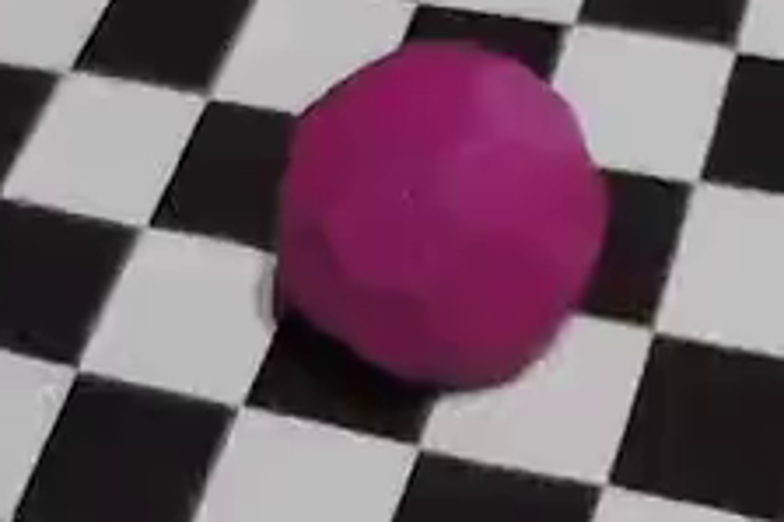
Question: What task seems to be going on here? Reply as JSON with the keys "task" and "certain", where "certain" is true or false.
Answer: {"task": "possibly approaching or looking at a round pink object, perhaps to pick it up", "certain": false}

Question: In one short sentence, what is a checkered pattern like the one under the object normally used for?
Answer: A checkered pattern like this is commonly used for game boards, floors or decoration.

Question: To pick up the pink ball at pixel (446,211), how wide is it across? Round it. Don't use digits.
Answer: three centimetres

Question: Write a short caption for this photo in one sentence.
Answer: A faceted magenta ball-like object rests on a black and white checkered surface.

